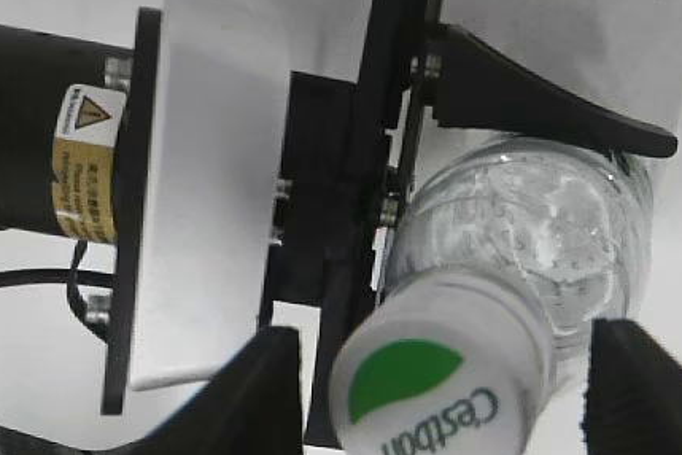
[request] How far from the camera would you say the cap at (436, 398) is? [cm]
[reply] About 12.4 cm
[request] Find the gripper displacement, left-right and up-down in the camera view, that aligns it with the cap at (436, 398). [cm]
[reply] 0.2 cm left; 0.4 cm down
